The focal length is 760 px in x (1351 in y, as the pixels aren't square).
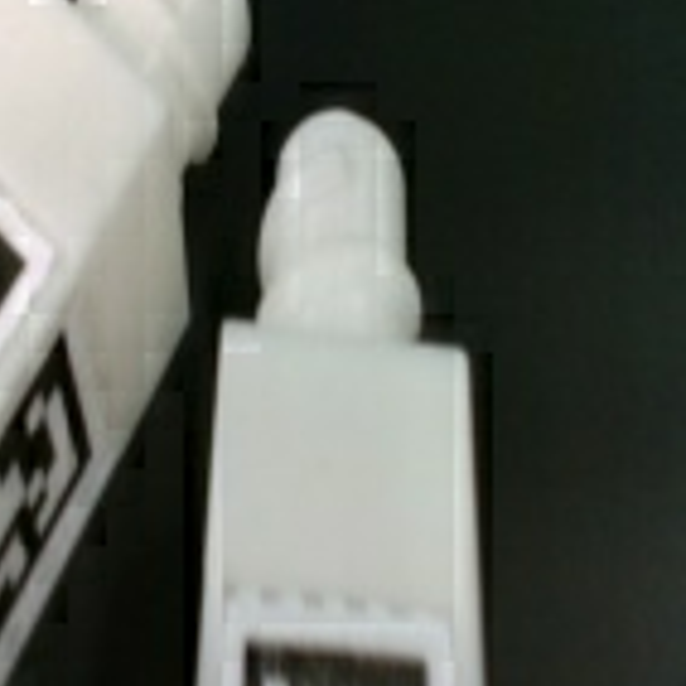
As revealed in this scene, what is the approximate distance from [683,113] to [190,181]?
0.305ft

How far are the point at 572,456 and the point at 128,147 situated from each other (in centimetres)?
7.4

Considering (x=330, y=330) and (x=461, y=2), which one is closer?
(x=330, y=330)

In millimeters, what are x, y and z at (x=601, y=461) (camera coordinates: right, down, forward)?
(41, 11, 124)

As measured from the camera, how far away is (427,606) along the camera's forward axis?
8.2cm

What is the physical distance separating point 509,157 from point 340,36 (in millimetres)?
34

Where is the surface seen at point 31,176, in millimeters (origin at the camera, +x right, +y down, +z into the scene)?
(-40, -12, 96)

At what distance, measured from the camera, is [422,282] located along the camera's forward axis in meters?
0.131

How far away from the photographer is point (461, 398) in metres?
0.090

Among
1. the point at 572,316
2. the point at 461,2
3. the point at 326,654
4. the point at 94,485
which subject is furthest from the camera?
the point at 461,2

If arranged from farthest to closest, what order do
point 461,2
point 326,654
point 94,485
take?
point 461,2
point 94,485
point 326,654

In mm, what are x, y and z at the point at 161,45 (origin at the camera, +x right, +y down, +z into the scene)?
(-27, -25, 112)

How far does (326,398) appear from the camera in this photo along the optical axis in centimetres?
8.9

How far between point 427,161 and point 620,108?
1.51 inches

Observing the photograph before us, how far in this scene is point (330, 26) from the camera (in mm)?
148

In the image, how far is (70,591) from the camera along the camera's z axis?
4.28 inches

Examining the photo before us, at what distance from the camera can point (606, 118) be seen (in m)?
0.146

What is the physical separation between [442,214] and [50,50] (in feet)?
0.221

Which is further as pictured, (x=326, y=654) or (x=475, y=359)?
(x=475, y=359)

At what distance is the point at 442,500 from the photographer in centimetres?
8.6

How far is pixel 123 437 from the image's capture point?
0.376ft

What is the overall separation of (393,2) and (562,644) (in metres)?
0.076
